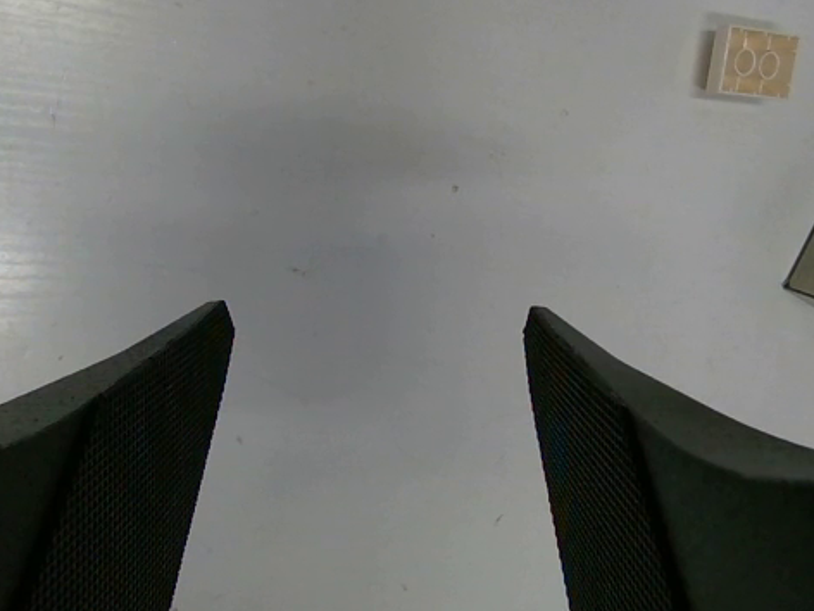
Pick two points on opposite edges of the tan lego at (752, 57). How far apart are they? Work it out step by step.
True span ≈ 3.1 cm
Edge pixels: (746, 94), (758, 28)
Span in the image = √((758 - 746)² + (94 - 28)²) = 67 px
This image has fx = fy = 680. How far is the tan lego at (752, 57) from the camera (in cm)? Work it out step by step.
Depth = focal length · true span / span in the image = 680 · 3.1 / 67 = 31.5 cm
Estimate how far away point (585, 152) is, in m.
0.316
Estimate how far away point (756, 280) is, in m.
0.378
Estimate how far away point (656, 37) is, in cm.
31.6
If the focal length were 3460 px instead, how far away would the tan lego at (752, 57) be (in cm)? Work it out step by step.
Depth = focal length · true span / span in the image = 3460 · 3.1 / 67 = 160.1 cm
